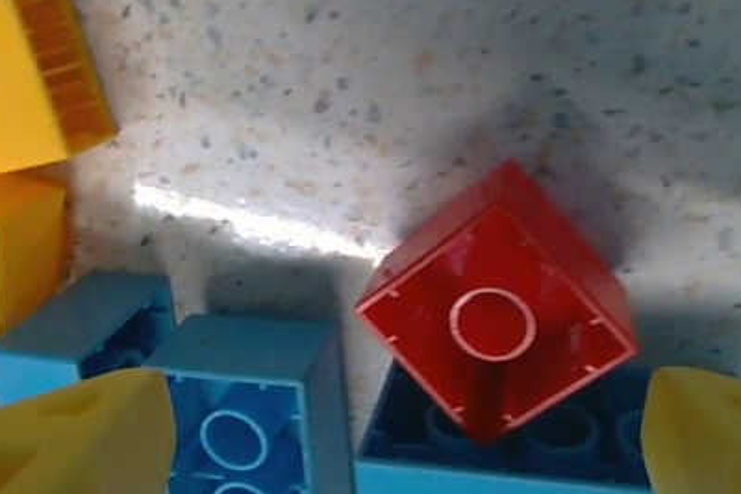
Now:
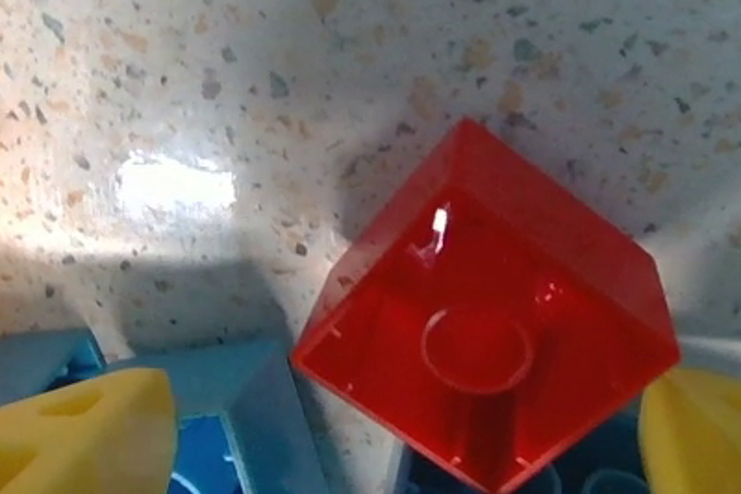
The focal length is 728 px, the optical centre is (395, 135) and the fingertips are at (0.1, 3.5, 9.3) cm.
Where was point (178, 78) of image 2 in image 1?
[299, 93]
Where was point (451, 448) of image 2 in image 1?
[456, 399]
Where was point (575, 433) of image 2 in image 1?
[551, 399]
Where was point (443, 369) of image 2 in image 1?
[463, 338]
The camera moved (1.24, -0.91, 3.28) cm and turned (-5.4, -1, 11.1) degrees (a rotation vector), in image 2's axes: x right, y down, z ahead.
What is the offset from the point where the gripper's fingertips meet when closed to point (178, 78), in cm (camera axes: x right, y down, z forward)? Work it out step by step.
Match in image 1: (299, 93)
Lens distortion: small
With the camera's turn undone = (299, 93) rotated by (5.4, 1, -11.1) degrees = (298, 42)
Shift in x = 298 - 178 = 120 px
Pixels from centre = 298 - 395 = -97 px
Depth = (focal length × move right - pixels from centre × move ahead) / shift = (728 × 1.24 - (-97) × 3.28) / 120 = (902.72 - (-318.16)) / 120 = 1220.88 / 120 = 10.2 cm
Right of the camera = (x - centre x) × depth / focal length = (178 - 395) × 10.2 / 728 = -3.0 cm
Down from the camera = (y - centre y) × depth / focal length = (78 - 135) × 10.2 / 728 = -0.8 cm
Offset = (right, down, depth) - fingertips = (-3.0, -0.8, 10.2) - (0.1, 3.5, 9.3) = (-3.1, -4.3, 0.9) cm
Is that point where the fingertips would close? no
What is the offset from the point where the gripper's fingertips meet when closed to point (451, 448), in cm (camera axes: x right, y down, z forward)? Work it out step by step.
Match in image 1: (456, 399)
Lens distortion: small
With the camera's turn undone = (456, 399) rotated by (5.4, 1, -11.1) degrees = (509, 307)
Shift in y = 307 - 448 = -141 px
Pixels from centre = 307 - 135 = 172 px
Depth = (focal length × move down - pixels from centre × move ahead) / shift = (728 × (-0.91) - 172 × 3.28) / (-141) = (-662.48 - 564.16) / (-141) = -1226.64 / (-141) = 8.7 cm
Right of the camera = (x - centre x) × depth / focal length = (451 - 395) × 8.7 / 728 = 0.7 cm
Down from the camera = (y - centre y) × depth / focal length = (448 - 135) × 8.7 / 728 = 3.7 cm
Offset = (right, down, depth) - fingertips = (0.7, 3.7, 8.7) - (0.1, 3.5, 9.3) = (0.6, 0.2, -0.6) cm
Is that point where the fingertips would close? yes
